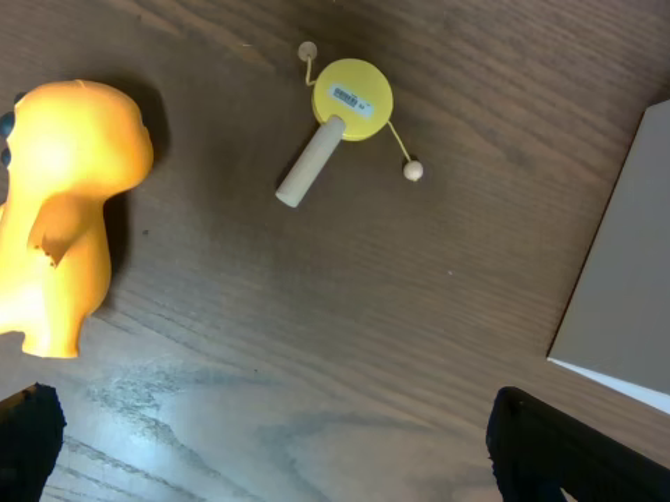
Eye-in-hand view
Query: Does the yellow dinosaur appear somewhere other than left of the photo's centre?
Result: no
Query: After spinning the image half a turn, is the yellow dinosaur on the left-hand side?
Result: no
